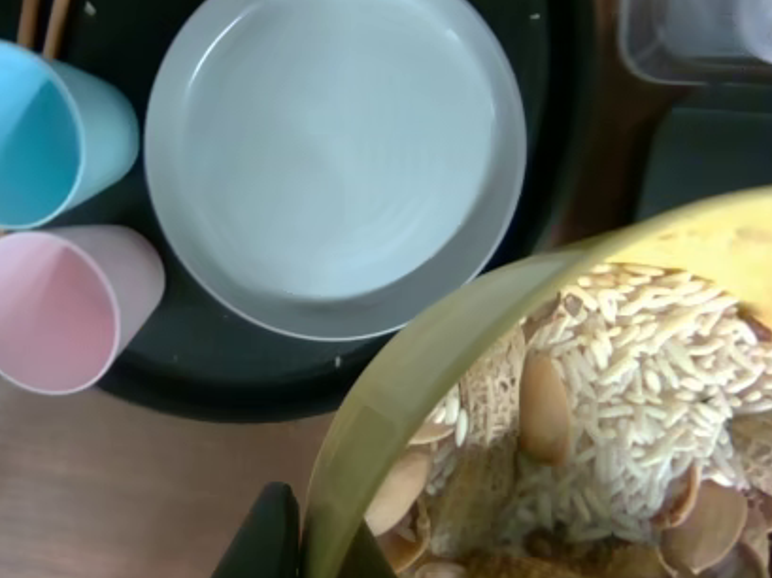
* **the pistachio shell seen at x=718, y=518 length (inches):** 0.8
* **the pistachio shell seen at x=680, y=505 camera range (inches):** 5.3
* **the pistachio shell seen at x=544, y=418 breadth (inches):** 0.4
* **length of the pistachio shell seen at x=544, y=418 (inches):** 1.0
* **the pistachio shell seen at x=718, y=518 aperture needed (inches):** 0.4
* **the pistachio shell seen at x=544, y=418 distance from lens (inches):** 5.2
